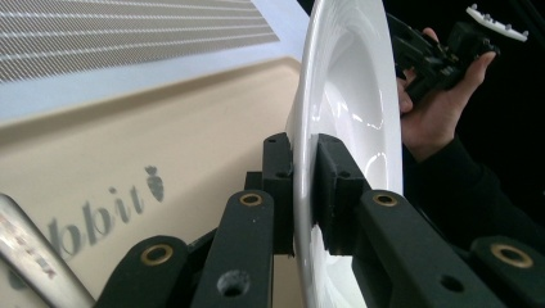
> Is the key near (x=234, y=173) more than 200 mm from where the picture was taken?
key not visible
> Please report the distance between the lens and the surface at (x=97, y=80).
159 mm
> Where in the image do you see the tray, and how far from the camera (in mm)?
(x=160, y=128), 167 mm
